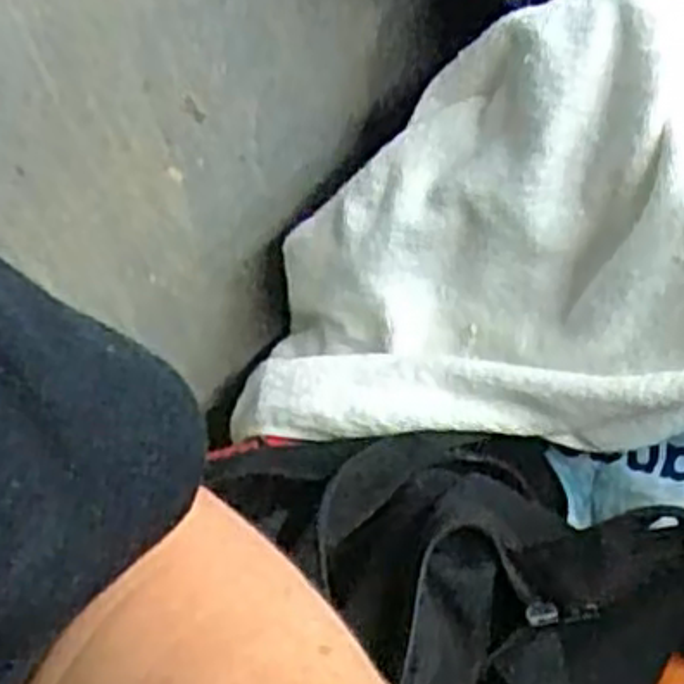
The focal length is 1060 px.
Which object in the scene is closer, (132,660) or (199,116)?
(132,660)

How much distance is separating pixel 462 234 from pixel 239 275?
0.525 ft

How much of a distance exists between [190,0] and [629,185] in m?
0.227

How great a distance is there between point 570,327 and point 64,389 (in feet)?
1.024

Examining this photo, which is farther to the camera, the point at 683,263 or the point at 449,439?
the point at 449,439

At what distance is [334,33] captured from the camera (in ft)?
2.088

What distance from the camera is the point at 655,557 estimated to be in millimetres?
386

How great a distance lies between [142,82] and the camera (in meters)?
0.540

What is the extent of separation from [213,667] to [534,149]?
0.321 meters

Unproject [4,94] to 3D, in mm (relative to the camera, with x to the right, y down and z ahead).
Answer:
(-145, -107, 495)

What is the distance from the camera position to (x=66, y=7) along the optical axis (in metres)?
0.496

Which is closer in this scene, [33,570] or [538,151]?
[33,570]

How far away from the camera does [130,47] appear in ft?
1.734

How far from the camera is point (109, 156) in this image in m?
0.546

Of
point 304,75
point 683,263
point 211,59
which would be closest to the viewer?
point 683,263

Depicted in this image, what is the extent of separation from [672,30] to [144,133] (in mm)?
261

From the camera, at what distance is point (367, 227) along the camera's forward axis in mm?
562

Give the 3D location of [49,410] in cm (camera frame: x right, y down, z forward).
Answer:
(-6.4, 1.5, 24.7)

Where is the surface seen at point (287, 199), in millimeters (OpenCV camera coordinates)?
(-30, -83, 639)

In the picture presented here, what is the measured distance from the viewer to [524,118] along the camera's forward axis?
1.645 ft

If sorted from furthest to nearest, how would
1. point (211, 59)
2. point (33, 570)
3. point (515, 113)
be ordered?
point (211, 59)
point (515, 113)
point (33, 570)

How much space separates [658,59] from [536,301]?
13.3 cm

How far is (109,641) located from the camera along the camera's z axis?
0.262 meters
